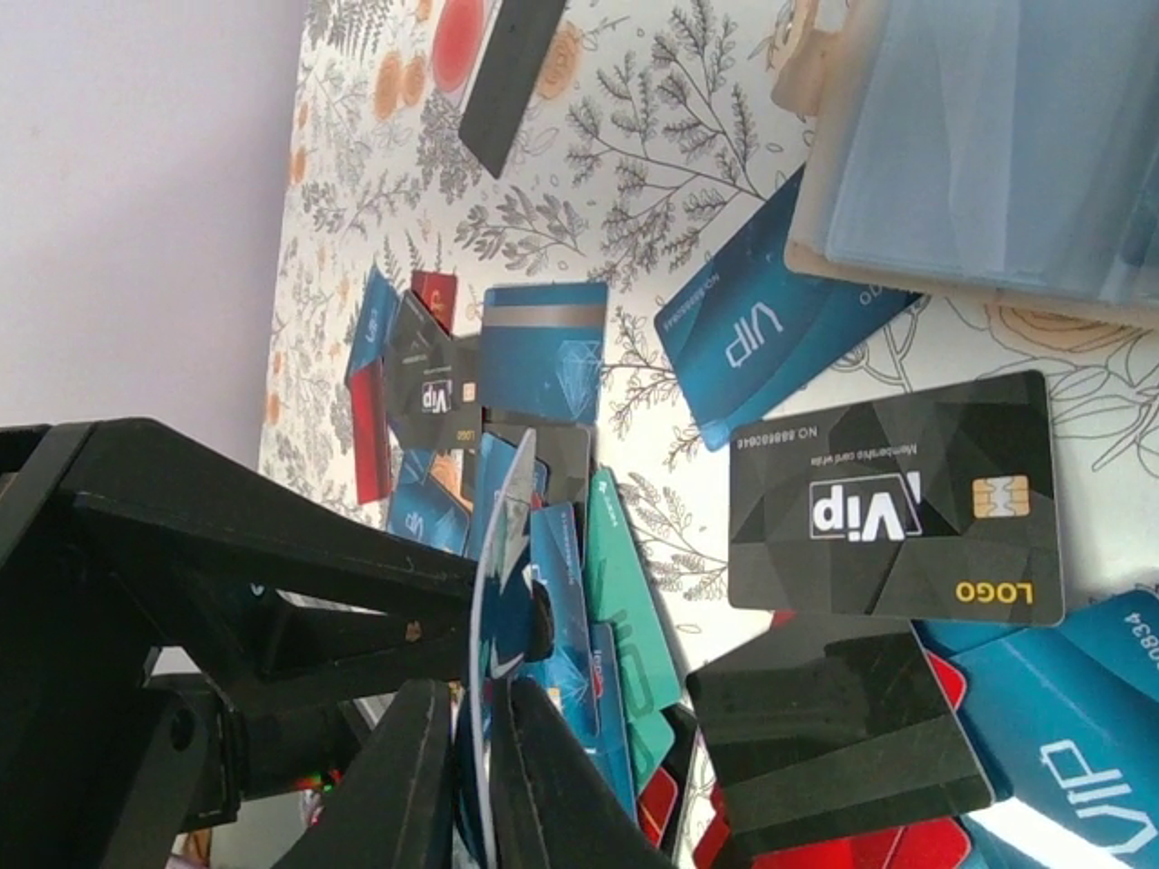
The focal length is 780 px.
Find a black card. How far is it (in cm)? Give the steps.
Position in the image: (893, 489)
Edge pixels: (730, 497), (1053, 497)
Apparent size = 1053 - 730 = 323 px
Real size ~ 8.3 cm
Distance = focal length * real size / apparent size = 780 * 8.3 / 323 = 20.0 cm
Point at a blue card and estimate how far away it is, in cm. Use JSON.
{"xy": [759, 324], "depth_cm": 22.8}
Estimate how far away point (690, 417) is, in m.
0.25
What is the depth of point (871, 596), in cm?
19.0
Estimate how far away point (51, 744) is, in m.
0.12
